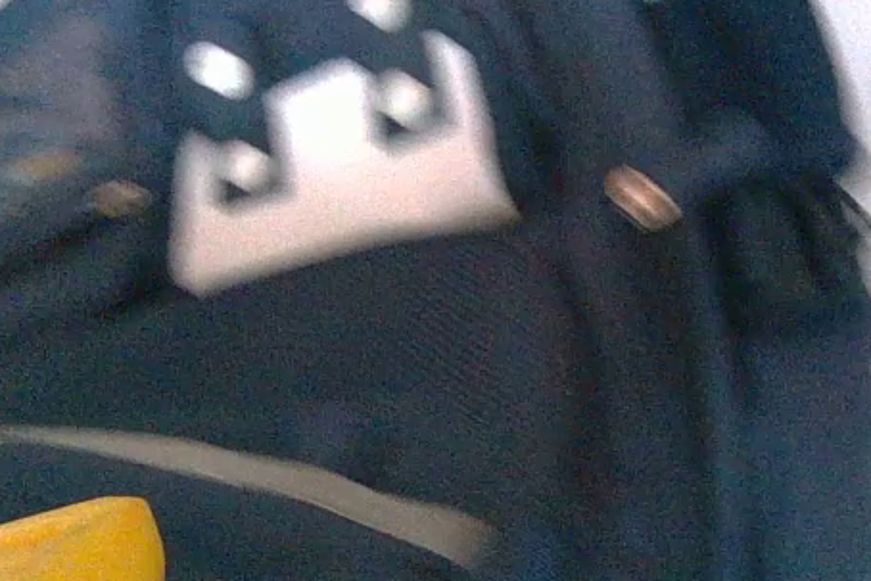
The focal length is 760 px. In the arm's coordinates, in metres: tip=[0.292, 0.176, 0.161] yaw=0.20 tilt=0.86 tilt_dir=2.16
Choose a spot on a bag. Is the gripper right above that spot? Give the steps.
Bag: pixel (48, 196)
Where the gripper would land: (689, 520)
Gap right in the image ≈ -0.226 m
Gap up in the image ≈ 0.117 m
Image right, in the arm's axes = (cos(yaw), sin(yaw)) = (cos(0.20), sin(0.20)) = (0.980, 0.199)
Image up, in the arm's axes = (-sin(yaw), cos(yaw)) = (-0.199, 0.980)
Move = gap right × image right + gap up × image up = -0.226 × (0.980, 0.199) + 0.117 × (-0.199, 0.980) = (-0.245, 0.070) m
Goal = tip + move = (0.292, 0.176) + (-0.245, 0.070) = (0.047, 0.246) m
Distance to move = √((-0.245)² + 0.070²) = 0.255 m
Lined up (within 0.02 m)? 0.255 ≥ 0.02, so no
